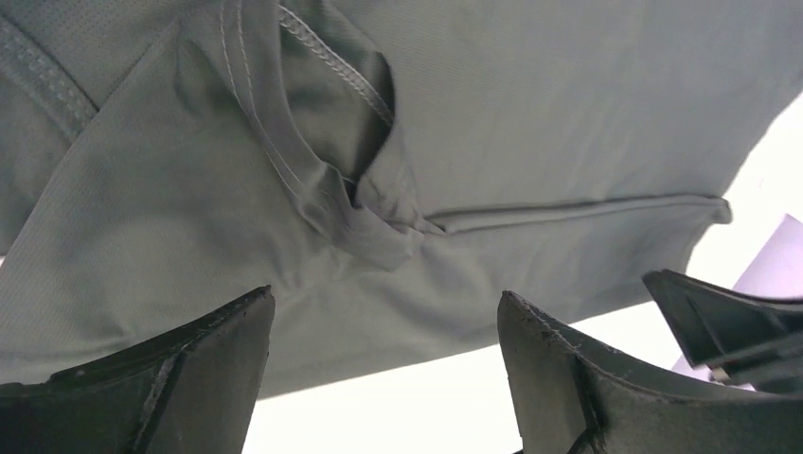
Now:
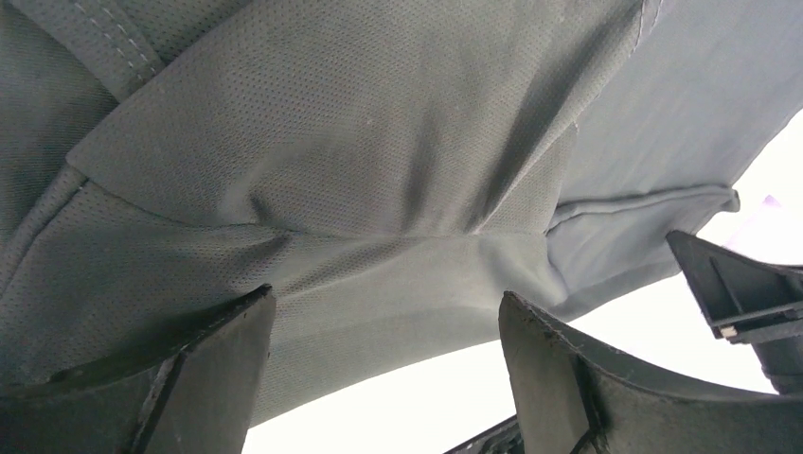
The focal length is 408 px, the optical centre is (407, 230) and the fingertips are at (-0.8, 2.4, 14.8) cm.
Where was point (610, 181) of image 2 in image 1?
[549, 186]
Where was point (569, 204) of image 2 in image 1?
[501, 211]
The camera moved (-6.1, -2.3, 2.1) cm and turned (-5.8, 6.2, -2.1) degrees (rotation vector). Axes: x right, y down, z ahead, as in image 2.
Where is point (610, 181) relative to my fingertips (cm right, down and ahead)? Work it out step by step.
Match in image 1: (549, 186)
Lens distortion: small
With the camera's turn undone = (549, 186) rotated by (5.8, -6.2, 2.1) degrees = (505, 150)
Disparity in x = 505 - 610 = -105 px
Pixels from centre = 505 - 407 = 98 px
Depth = (focal length * move right - pixels from centre * move ahead) / disparity = (408 * (-6.1) - 98 * 2.1) / (-105) = (-2488.8 - 205.8) / (-105) = -2694.6 / (-105) = 25.7 cm
Right of the camera = (x - centre x) * depth / focal length = (610 - 407) * 25.7 / 408 = 12.8 cm
Down from the camera = (y - centre y) * depth / focal length = (181 - 230) * 25.7 / 408 = -3.1 cm
From the fingertips = (right, down, depth) - fingertips = (12.8, -3.1, 25.7) - (-0.8, 2.4, 14.8) = (13.6, -5.5, 10.9) cm
Between the fingers? no
